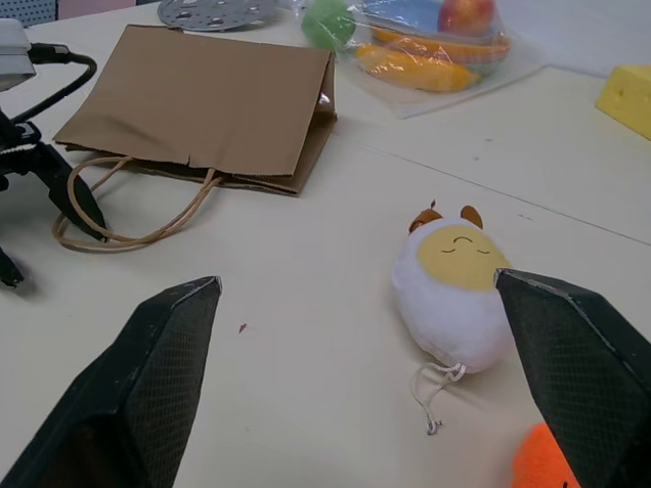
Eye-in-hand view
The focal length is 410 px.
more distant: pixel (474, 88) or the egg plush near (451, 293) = pixel (474, 88)
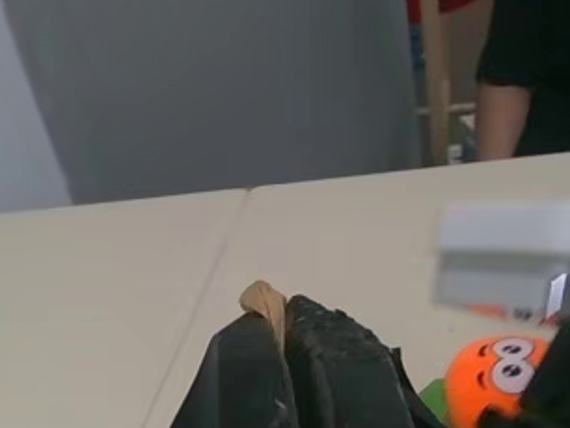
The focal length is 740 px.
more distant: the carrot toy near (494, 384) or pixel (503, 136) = pixel (503, 136)
